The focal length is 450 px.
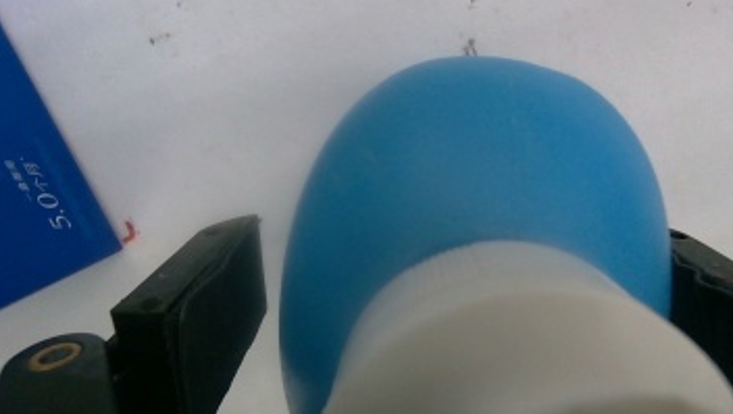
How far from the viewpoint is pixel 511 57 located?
0.202 m

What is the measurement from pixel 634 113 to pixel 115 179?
249 mm

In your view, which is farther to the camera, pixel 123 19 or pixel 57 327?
pixel 57 327

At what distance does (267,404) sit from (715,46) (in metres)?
0.283

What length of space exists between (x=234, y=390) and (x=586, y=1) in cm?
26.0

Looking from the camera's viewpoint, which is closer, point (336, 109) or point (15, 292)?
point (15, 292)

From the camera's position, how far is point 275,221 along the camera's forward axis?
22.6cm

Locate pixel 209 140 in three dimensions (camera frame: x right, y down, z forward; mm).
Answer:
(-75, -32, 219)

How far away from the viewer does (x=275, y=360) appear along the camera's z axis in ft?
0.794

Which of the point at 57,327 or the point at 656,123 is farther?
the point at 57,327

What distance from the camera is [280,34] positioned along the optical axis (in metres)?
0.207

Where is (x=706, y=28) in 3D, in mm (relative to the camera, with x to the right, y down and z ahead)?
(153, -80, 194)

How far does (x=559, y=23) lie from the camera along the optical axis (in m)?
0.198

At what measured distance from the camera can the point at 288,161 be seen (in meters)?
0.219

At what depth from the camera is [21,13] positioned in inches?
8.37

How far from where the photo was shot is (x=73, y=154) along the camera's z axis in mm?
225

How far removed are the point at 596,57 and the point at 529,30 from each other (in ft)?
0.109
